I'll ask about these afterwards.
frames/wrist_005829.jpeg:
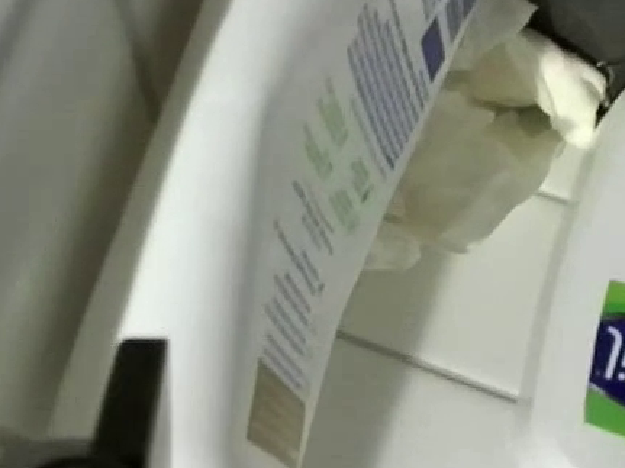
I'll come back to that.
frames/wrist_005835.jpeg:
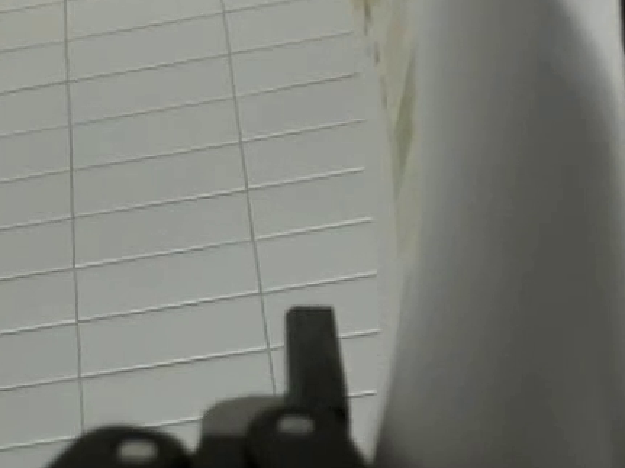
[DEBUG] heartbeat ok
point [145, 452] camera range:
0.116 metres
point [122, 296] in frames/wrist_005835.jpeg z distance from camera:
1.340 metres
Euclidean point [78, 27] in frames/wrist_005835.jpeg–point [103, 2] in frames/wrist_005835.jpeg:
0.059 metres
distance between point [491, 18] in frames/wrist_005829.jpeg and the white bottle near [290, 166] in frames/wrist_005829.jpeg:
0.128 metres
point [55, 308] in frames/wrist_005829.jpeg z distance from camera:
0.186 metres
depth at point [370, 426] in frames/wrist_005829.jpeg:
0.341 metres
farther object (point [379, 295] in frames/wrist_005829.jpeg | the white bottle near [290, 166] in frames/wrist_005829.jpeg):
point [379, 295] in frames/wrist_005829.jpeg
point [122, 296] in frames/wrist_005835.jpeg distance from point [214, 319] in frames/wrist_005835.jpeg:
0.126 metres
